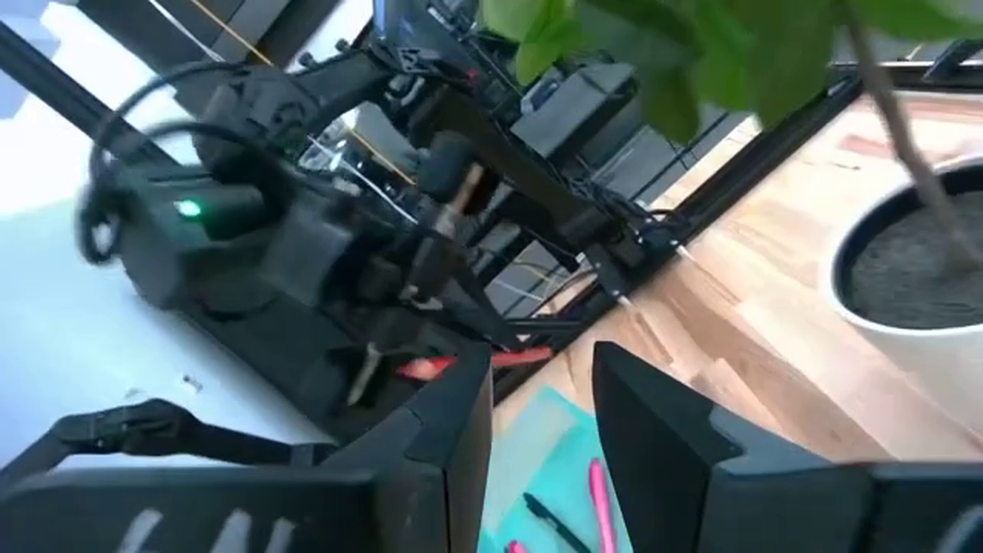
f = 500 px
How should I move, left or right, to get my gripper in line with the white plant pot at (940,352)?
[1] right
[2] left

[1]

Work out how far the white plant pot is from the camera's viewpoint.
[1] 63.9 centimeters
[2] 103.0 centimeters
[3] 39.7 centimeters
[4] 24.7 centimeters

[4]

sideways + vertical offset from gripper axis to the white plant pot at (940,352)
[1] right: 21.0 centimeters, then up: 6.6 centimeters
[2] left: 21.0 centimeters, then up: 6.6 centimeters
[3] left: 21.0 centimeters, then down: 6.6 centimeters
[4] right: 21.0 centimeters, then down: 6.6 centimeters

[4]

